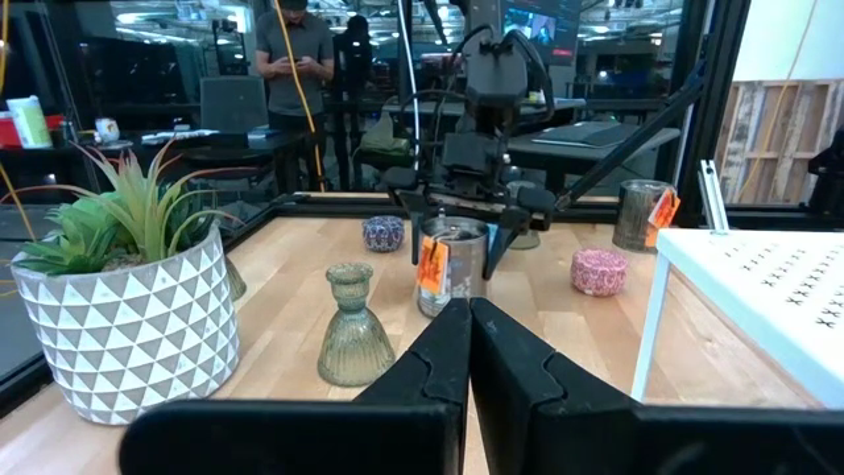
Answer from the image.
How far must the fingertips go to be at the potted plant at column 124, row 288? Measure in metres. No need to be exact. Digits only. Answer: 0.27
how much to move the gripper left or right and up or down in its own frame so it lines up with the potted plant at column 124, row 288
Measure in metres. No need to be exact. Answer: 0.21 to the left / 0.07 down
